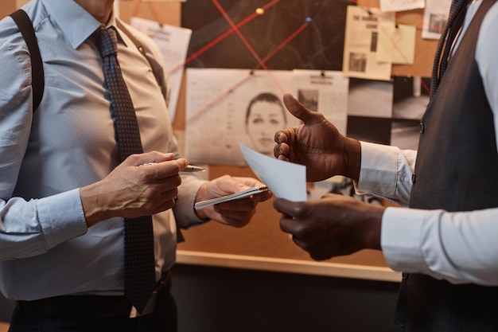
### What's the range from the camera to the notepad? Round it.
approximately 1.4 meters

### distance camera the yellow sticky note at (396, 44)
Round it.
approximately 1.9 meters

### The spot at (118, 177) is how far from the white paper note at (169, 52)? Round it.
approximately 0.6 meters

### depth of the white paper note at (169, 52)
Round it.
approximately 2.0 meters

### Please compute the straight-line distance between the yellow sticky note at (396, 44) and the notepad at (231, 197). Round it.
approximately 0.7 meters

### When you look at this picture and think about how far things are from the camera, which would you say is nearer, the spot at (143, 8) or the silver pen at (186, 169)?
the silver pen at (186, 169)

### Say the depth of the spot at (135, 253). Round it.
approximately 1.6 meters

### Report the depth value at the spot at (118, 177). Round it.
approximately 1.4 meters

